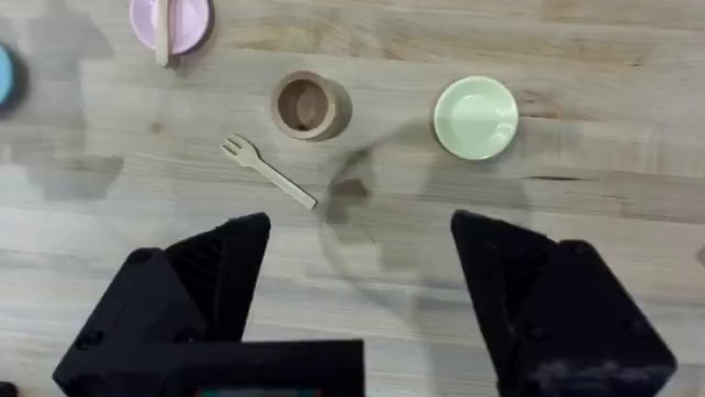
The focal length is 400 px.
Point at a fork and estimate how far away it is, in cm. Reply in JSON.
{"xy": [268, 173], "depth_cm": 41.2}
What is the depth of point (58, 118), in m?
0.42
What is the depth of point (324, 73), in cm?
40.3
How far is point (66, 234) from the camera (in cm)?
43.2
